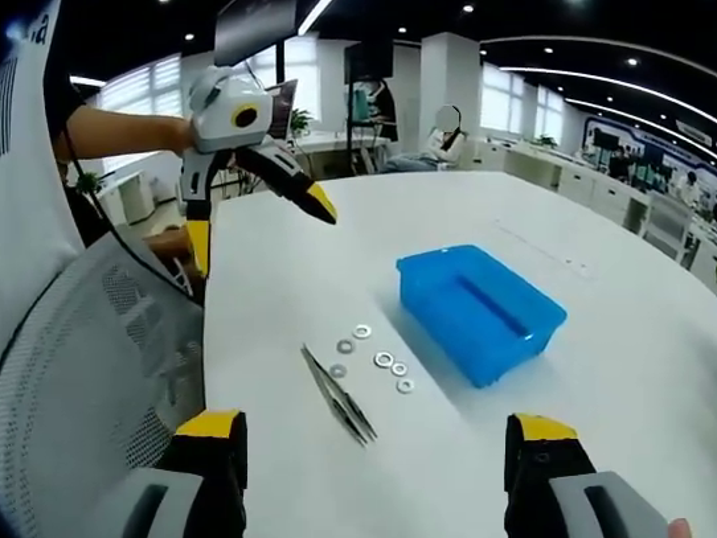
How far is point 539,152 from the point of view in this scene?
259.8 centimetres

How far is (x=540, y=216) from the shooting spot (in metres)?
0.65

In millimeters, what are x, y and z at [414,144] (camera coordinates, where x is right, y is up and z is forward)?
(948, 2208, 4519)

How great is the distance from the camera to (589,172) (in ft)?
5.90

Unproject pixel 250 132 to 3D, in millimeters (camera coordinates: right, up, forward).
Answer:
(-109, 138, 243)

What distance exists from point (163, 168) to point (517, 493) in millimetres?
4838

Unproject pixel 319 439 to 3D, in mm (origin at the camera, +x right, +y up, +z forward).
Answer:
(-33, -132, 188)

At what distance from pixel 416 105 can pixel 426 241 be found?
4.77 meters

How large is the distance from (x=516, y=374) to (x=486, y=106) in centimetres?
561.8

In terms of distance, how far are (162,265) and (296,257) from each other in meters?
0.21

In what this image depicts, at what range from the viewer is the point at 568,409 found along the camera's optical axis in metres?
0.18

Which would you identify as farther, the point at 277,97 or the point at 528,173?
the point at 528,173

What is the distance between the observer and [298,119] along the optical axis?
2.91 meters

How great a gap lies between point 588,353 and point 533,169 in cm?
330.1

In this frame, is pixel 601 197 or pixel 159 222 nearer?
pixel 601 197

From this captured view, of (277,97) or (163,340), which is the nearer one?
(163,340)

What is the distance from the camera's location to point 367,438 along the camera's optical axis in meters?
0.19

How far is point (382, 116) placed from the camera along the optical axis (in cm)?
245.9

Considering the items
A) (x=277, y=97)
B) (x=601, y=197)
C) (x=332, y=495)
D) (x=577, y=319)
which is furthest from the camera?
(x=601, y=197)

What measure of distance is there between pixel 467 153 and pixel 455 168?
61.83 inches

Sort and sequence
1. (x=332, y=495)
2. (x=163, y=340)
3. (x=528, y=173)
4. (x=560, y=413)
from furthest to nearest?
(x=528, y=173) → (x=163, y=340) → (x=560, y=413) → (x=332, y=495)

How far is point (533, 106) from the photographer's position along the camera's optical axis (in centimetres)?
448.1

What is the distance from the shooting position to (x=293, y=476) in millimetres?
159
